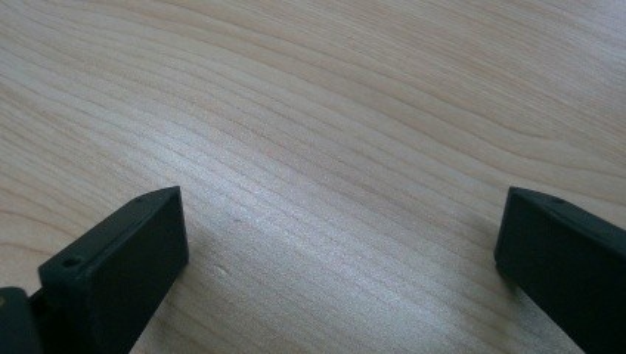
Where along the depth axis is the bare table at x=331, y=95, counting from the camera? Use centimetres. No need to be exact. Digits only.
Answer:
12
Is the gap between the camera and pixel x=262, y=226 smaller than 20 centimeters? Answer yes or no.
Answer:
Yes.
Please tell me whether pixel x=220, y=65 or pixel x=358, y=183 is farther from the camera.
Answer:
pixel x=220, y=65
What's the distance to pixel x=307, y=331 from the camera position? Use centimetres. No need to be exact. Digits only.
Answer:
9
Let me know the depth of pixel x=360, y=205. Use centimetres. No need to be exact. Digits only.
Answer:
10
Give the depth of pixel x=152, y=185 relative to the camera. Use centimetres. No need to be exact. Digits only.
Answer:
11
